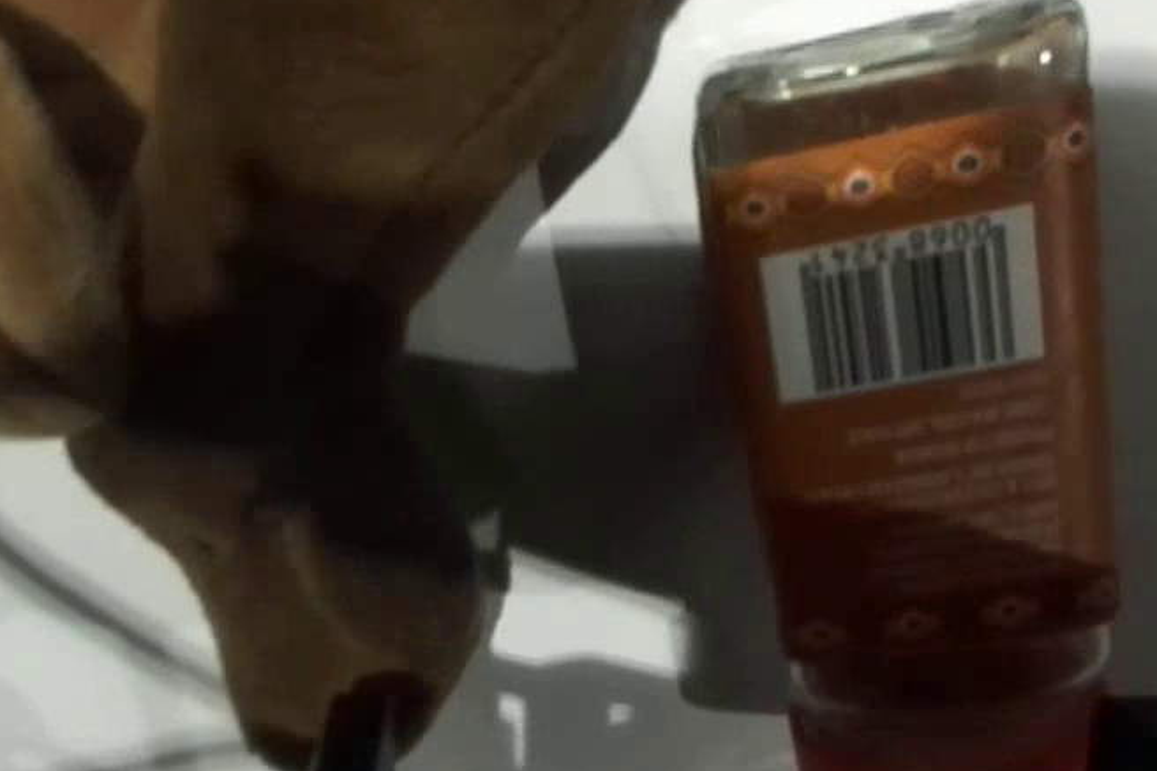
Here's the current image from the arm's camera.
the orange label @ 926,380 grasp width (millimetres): 41
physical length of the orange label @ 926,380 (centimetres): 6.2
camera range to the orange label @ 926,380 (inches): 5.9
